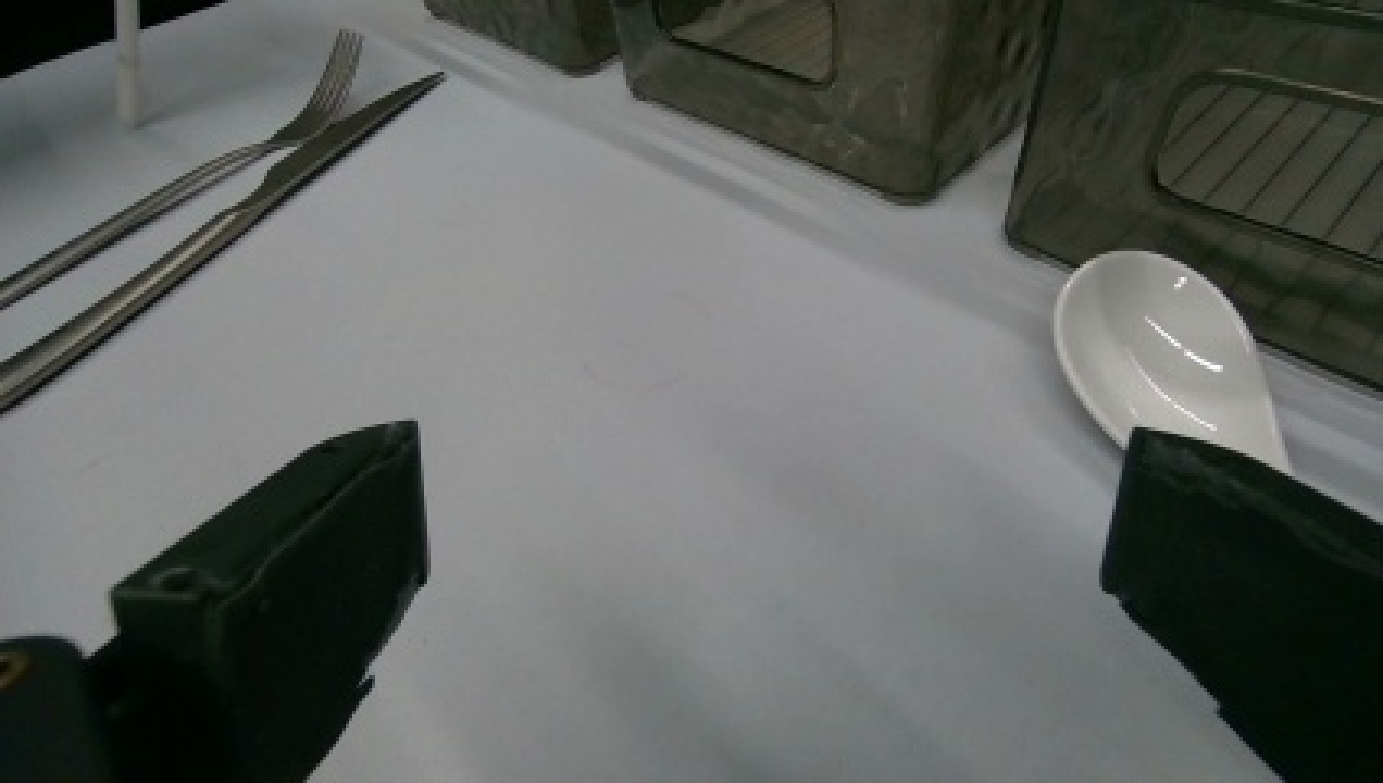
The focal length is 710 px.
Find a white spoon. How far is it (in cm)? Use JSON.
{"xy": [1156, 340], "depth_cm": 16.4}
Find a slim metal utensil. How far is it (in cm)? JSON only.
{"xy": [164, 275], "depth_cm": 25.4}
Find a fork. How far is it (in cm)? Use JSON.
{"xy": [318, 112], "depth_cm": 32.8}
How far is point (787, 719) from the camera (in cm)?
13.3
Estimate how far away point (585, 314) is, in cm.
21.6
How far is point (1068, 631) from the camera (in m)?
0.14
